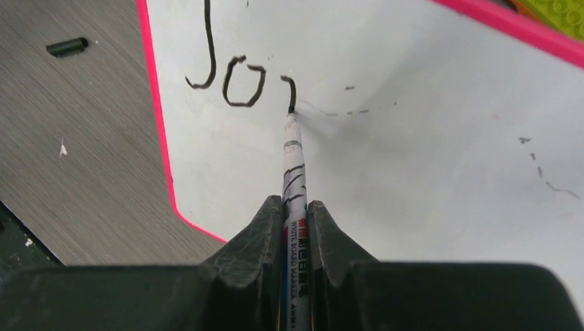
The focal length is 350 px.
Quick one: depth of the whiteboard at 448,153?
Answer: Estimated at 15.2 cm.
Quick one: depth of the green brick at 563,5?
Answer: Estimated at 29.9 cm.
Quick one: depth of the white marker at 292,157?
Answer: Estimated at 15.1 cm.
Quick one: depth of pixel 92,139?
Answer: Estimated at 39.4 cm.
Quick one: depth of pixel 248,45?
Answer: Estimated at 15.5 cm.
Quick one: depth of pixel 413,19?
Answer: Estimated at 11.7 cm.
